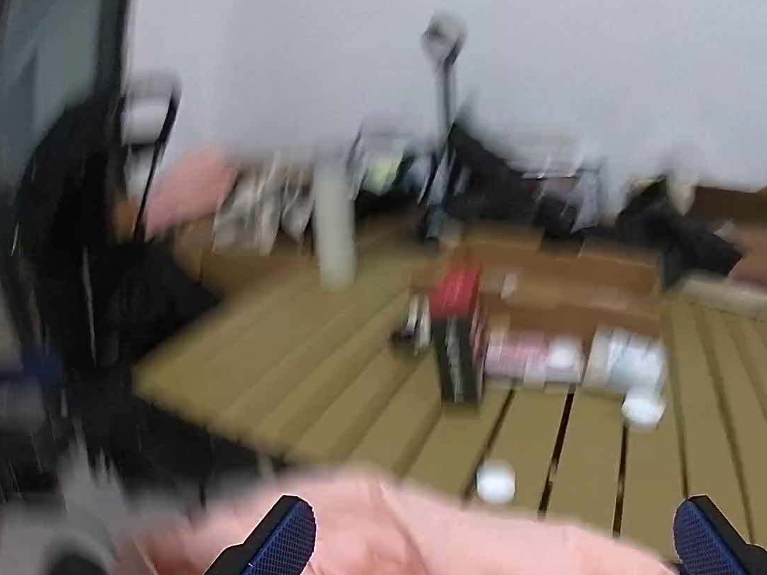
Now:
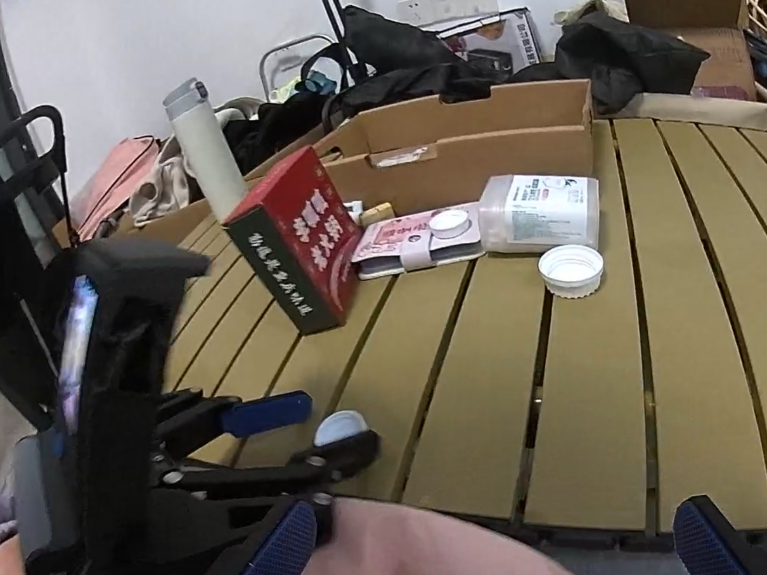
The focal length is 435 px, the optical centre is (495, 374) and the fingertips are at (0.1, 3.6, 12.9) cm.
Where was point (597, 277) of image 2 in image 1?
[657, 422]
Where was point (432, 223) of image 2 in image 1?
[548, 360]
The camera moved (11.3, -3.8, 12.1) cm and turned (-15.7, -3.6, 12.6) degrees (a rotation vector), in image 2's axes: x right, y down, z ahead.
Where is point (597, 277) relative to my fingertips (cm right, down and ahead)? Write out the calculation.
Same point in image 1: (657, 422)
Lens distortion: too large to triangulate
Depth by eye ≈ 26.2 cm
Right of the camera ≈ 6.4 cm
Down from the camera ≈ -6.1 cm
From the fingertips = (right, down, depth) − fingertips = (6.4, -6.1, 26.2) − (0.1, 3.6, 12.9) = (6.3, -9.7, 13.3) cm
Between the fingers? no
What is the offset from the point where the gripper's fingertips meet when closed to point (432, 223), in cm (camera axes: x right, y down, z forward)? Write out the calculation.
Same point in image 1: (548, 360)
Lens distortion: small
Corrected for the turn = (548, 360) rotated by (15.7, 3.6, -12.6) degrees = (561, 221)
Shift in x = 561 − 432 = 129 px
Pixels from centre = 561 − 495 = 66 px
Depth = (focal length × move right − pixels from centre × move ahead) / shift = (435 × 11.3 − 66 × 12.1) / 129 = (4915.5 − 798.6) / 129 = 4116.9 / 129 = 31.9 cm
Right of the camera ≈ -4.9 cm
Down from the camera ≈ -11.6 cm
From the fingertips = (right, down, depth) − fingertips = (-4.9, -11.6, 31.9) − (0.1, 3.6, 12.9) = (-5.0, -15.2, 19.0) cm
Between the fingers? no
